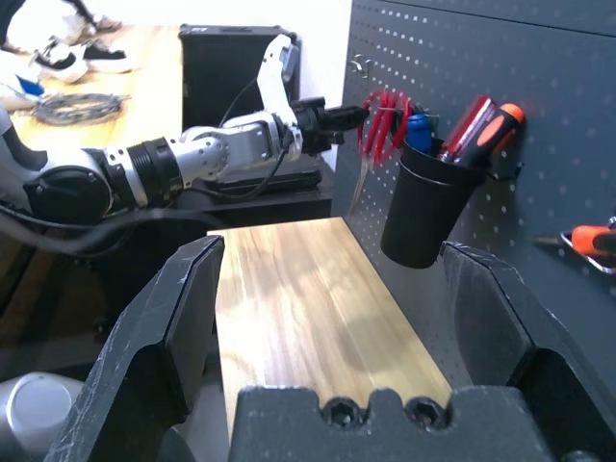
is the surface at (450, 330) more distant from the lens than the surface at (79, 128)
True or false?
False

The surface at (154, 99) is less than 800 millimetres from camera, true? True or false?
False

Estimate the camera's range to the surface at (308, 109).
466 millimetres

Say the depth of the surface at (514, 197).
367 millimetres

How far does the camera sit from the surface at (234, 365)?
517 millimetres

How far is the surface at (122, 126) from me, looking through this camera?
921 millimetres

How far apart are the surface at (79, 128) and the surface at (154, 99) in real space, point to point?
271 millimetres

